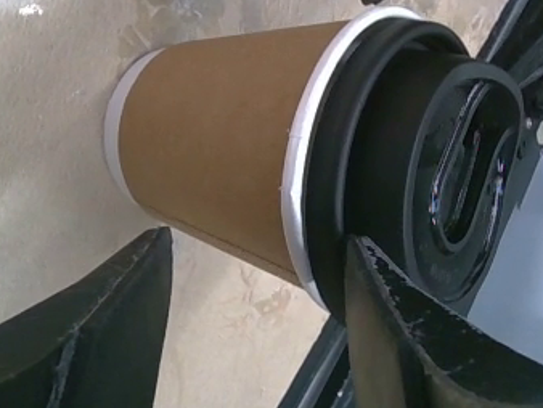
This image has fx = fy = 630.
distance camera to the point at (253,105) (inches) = 6
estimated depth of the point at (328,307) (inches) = 6
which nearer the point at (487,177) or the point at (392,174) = point at (392,174)
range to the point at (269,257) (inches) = 6
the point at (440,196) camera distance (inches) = 6
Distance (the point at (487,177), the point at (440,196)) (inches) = 1
